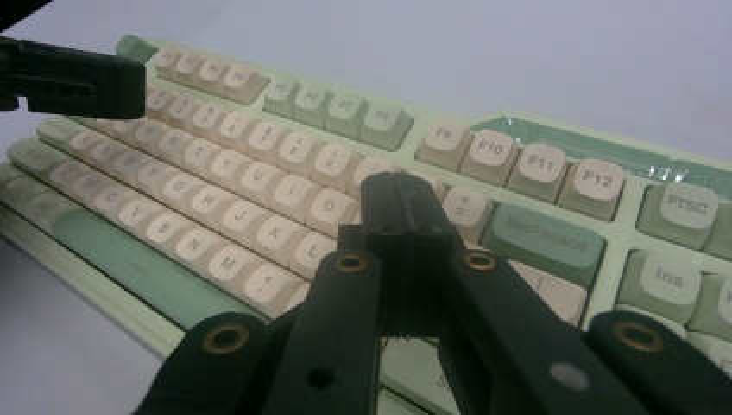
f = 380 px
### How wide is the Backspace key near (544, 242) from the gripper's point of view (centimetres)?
1.8 cm

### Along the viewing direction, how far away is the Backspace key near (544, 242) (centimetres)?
12.3 cm

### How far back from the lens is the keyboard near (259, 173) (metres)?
0.163 m

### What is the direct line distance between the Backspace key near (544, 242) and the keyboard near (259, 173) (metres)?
0.115 m

